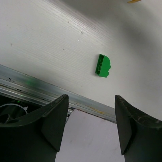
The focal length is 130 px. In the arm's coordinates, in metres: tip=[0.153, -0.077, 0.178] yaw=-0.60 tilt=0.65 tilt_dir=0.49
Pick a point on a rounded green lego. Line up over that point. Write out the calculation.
Rounded green lego: pixel (103, 65)
Going straight down, the gripper lands at: (69, 67)
Gap right in the picture ≈ 0.070 m
Gap up in the picture ≈ 0.006 m
Picture right, in the arm's axes = (cos(yaw), sin(yaw)) = (cos(-0.60), sin(-0.60)) = (0.825, -0.565)
Picture up, in the arm's axes = (-sin(yaw), cos(yaw)) = (0.565, 0.825)
Move = gap right × picture right + gap up × picture up = 0.070 × (0.825, -0.565) + 0.006 × (0.565, 0.825) = (0.061, -0.035) m
New position = tip + move = (0.153, -0.077) + (0.061, -0.035) = (0.214, -0.112) m
Distance to move = √(0.061² + (-0.035)²) = 0.070 m
Lined up before moving (within 0.02 m)? 0.070 ≥ 0.02, so no
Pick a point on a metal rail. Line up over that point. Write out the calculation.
Metal rail: pixel (31, 84)
Going straight down, the gripper lands at: (69, 67)
Gap right in the picture ≈ -0.086 m
Gap up in the picture ≈ -0.036 m
Picture right, in the arm's axes = (cos(yaw), sin(yaw)) = (cos(-0.60), sin(-0.60)) = (0.825, -0.565)
Picture up, in the arm's axes = (-sin(yaw), cos(yaw)) = (0.565, 0.825)
Move = gap right × picture right + gap up × picture up = -0.086 × (0.825, -0.565) + (-0.036) × (0.565, 0.825) = (-0.091, 0.019) m
New position = tip + move = (0.153, -0.077) + (-0.091, 0.019) = (0.062, -0.058) m
Distance to move = √((-0.091)² + 0.019²) = 0.093 m
Lined up before moving (within 0.02 m)? 0.093 ≥ 0.02, so no
